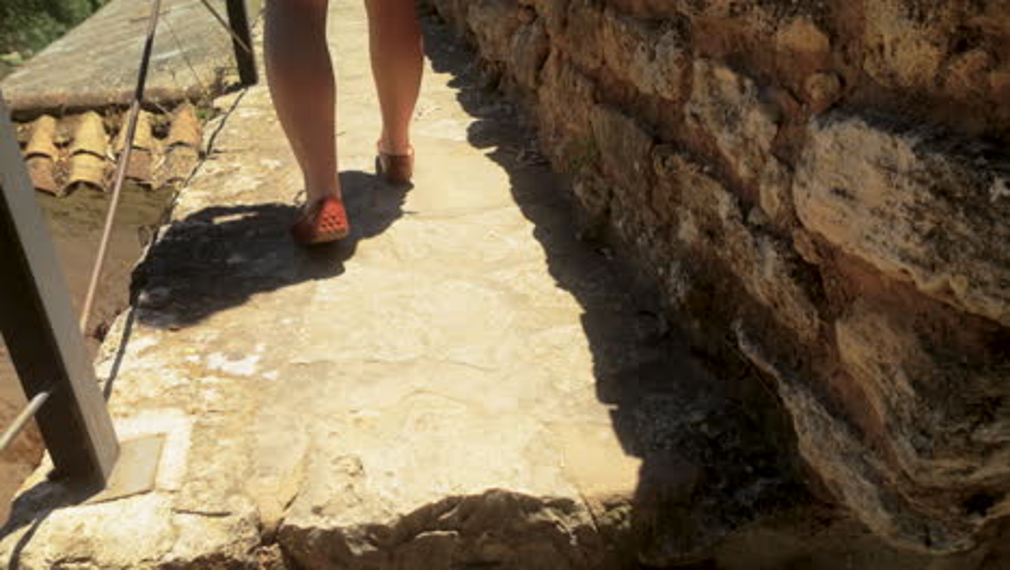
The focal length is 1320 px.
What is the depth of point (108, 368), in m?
2.067
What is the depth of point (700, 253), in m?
2.036
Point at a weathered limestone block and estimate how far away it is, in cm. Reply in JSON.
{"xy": [855, 465], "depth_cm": 171.3}
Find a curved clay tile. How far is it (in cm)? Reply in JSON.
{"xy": [87, 154], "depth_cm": 426.7}
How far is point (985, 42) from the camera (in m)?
1.504
